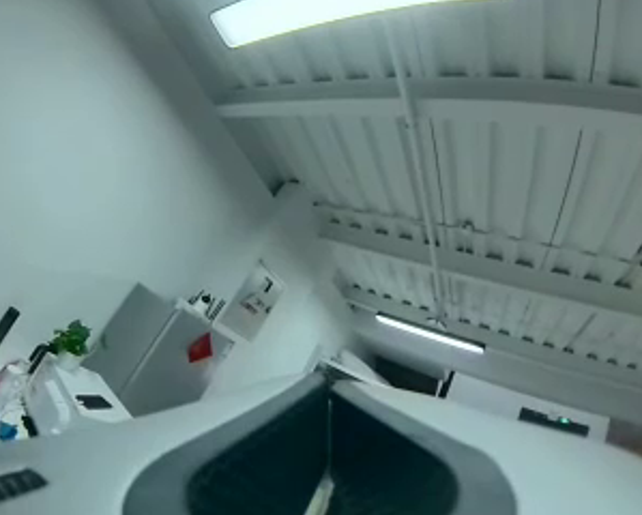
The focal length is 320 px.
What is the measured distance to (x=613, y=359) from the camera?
2.633 meters

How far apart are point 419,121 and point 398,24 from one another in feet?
1.791

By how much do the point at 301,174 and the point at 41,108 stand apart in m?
1.927

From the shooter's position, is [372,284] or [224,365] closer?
[224,365]

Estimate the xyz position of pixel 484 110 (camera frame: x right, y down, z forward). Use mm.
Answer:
(668, -588, 1144)

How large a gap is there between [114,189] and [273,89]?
1.138m

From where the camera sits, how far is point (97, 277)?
5.618ft

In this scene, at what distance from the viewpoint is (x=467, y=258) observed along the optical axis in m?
2.415

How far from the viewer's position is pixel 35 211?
1.345 metres

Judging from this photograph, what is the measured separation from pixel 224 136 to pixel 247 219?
703mm

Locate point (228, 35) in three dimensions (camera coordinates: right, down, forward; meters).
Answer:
(-0.391, -0.917, 1.132)

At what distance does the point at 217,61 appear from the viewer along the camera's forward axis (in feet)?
6.200

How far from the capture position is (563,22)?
2.742 ft

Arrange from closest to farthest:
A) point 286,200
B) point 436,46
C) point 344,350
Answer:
point 436,46
point 286,200
point 344,350

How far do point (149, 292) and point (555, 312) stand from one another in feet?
10.443

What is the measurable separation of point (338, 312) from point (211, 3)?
3.668 metres

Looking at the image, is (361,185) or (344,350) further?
(344,350)

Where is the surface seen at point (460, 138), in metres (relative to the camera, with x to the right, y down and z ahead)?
(0.751, -0.629, 1.571)

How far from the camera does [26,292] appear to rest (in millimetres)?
1390

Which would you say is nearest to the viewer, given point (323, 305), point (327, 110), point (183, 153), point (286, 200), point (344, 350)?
point (327, 110)

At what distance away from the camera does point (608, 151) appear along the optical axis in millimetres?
1145

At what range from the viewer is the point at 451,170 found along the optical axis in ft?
5.915

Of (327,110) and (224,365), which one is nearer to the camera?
(327,110)
